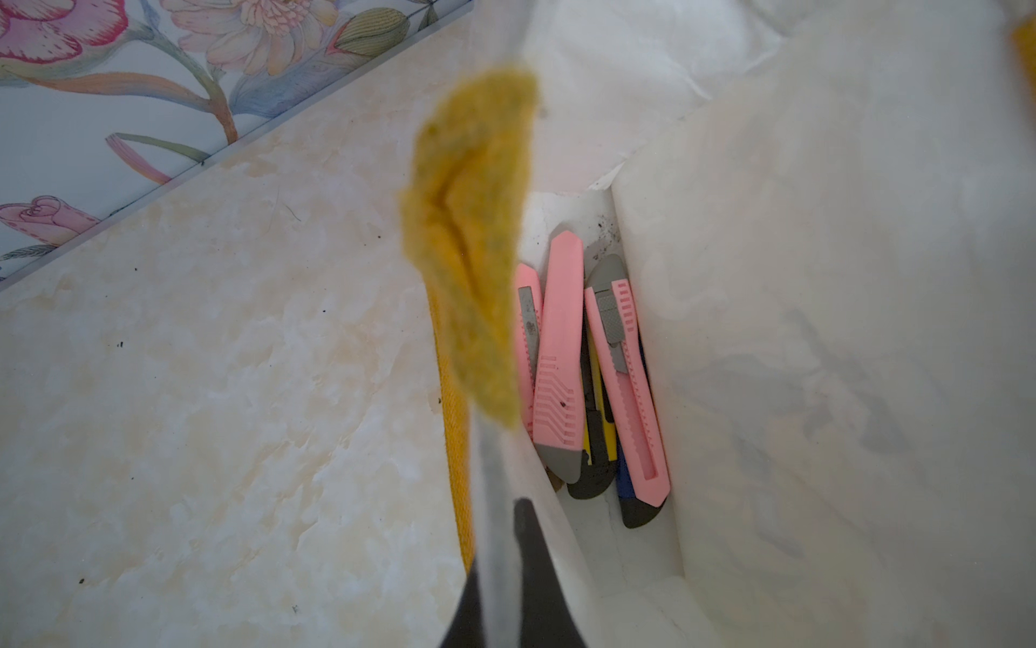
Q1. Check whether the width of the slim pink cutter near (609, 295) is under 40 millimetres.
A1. Yes

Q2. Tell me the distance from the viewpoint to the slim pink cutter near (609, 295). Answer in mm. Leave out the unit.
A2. 247

